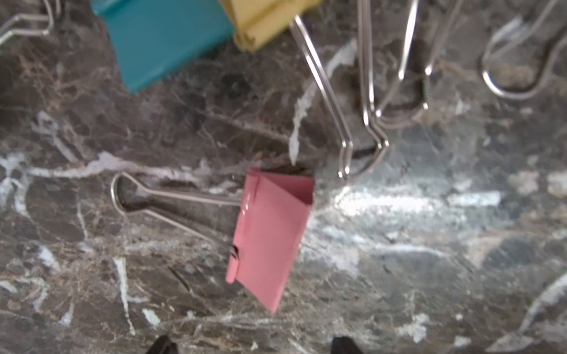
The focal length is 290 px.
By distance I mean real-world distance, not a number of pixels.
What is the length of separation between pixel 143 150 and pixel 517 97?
127 mm

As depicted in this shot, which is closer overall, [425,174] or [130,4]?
[130,4]

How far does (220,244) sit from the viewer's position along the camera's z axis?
0.13m

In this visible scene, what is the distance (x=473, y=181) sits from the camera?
11.2cm

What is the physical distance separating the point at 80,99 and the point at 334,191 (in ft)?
0.33

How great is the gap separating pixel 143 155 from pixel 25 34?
4.9 centimetres

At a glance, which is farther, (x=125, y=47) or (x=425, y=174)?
(x=425, y=174)

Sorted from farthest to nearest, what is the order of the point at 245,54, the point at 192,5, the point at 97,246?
1. the point at 97,246
2. the point at 245,54
3. the point at 192,5

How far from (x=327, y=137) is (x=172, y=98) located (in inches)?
2.20

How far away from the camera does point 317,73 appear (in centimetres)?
9.5

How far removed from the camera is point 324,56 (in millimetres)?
94

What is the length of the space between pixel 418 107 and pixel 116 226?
0.424 feet

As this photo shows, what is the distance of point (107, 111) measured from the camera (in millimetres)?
101

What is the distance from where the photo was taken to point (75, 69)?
0.10 meters

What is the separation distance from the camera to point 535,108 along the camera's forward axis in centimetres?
10.1

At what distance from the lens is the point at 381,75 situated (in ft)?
0.32

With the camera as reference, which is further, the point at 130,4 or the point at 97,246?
the point at 97,246

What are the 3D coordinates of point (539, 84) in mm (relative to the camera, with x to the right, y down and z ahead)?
(76, -26, 96)

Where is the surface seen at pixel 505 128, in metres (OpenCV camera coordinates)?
(0.072, -0.015, 0.103)

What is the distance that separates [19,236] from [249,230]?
117 millimetres

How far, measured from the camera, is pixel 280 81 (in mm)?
97

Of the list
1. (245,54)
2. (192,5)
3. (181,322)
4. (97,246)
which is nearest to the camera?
(192,5)

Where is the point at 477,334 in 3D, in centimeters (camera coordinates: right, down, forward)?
(9.2, 7.1, 14.6)
